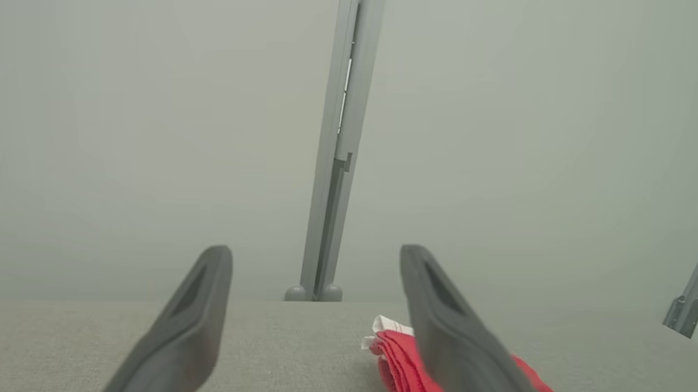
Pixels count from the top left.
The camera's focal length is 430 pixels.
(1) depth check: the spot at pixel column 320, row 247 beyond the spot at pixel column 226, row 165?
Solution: yes
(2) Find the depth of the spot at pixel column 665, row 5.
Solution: Around 82.9 centimetres.
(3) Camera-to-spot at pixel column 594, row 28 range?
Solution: About 80.4 centimetres from the camera.
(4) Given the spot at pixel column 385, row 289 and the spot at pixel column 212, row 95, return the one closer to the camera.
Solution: Going with the spot at pixel column 212, row 95.
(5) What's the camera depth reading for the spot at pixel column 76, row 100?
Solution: Maybe 56.6 centimetres.
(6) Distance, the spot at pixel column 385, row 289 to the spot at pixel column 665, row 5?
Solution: Straight line: 76.9 centimetres.
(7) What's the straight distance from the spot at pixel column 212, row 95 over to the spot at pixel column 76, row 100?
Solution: 18.7 centimetres or so.
